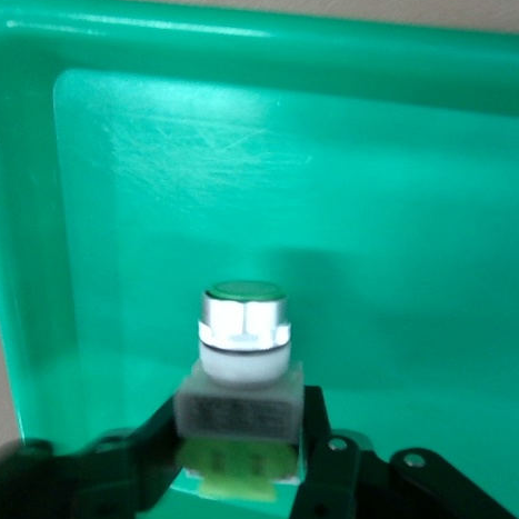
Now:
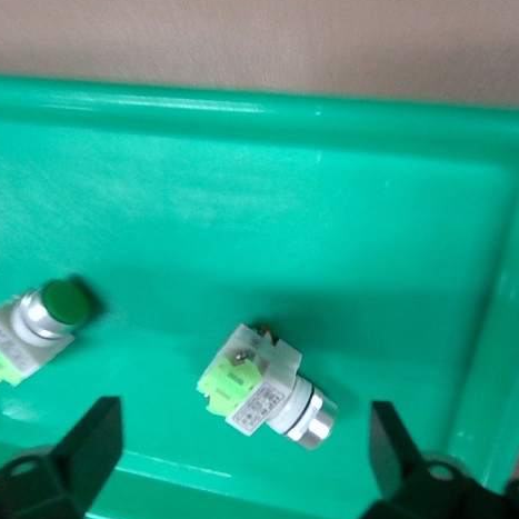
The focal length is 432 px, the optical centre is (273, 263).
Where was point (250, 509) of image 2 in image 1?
out of view
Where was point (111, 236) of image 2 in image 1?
[344, 241]
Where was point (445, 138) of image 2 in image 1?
out of view
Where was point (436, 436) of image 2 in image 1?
out of view
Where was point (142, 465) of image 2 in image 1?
hidden
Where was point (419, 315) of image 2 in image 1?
out of view
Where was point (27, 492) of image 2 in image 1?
on the gripper
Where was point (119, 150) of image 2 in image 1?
[387, 131]
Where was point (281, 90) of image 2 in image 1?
out of view
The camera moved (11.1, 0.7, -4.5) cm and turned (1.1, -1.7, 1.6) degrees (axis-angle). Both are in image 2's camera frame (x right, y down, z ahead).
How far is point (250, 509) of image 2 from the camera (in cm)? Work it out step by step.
In image 1: out of view, so can't triangulate
Depth by eye ≈ 25.9 cm
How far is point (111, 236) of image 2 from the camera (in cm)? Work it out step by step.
In image 1: (344, 241)
Lens distortion: small
Corrected for the turn = (344, 241) rotated by (-1.1, 1.7, -1.6) degrees = (357, 247)
Shift in x = 357 − 111 = 246 px
Pixels from centre = 357 − 273 = 84 px
Depth = (focal length × move right − pixels from centre × move ahead) / shift = (432 × 11.1 − 84 × (-4.5)) / 246 = (4795.2 − (-378)) / 246 = 5173.2 / 246 = 21.0 cm
